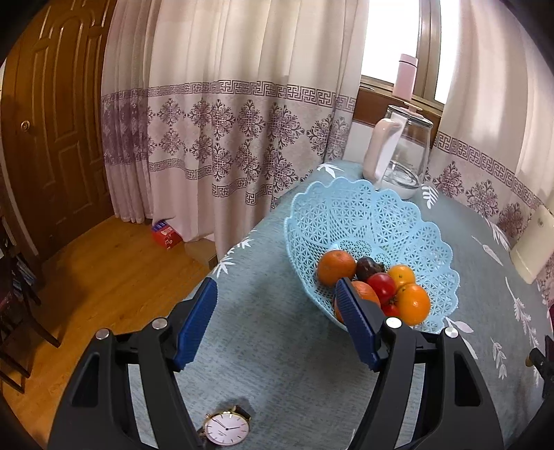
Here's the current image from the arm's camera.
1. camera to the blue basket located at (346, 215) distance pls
approximately 11.0 inches
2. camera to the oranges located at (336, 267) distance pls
approximately 7.7 inches
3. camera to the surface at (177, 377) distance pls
approximately 4.8 inches
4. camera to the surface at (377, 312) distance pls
approximately 3.2 inches
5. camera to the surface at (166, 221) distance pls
approximately 48.2 inches
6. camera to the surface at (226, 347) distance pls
approximately 5.9 inches
